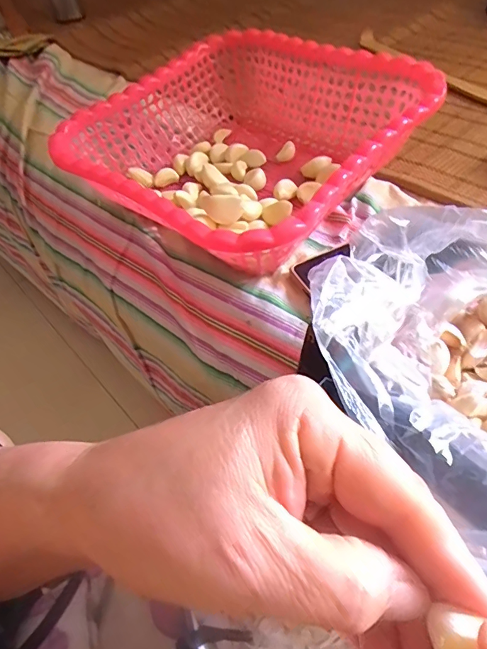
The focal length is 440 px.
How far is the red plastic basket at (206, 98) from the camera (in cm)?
44.9
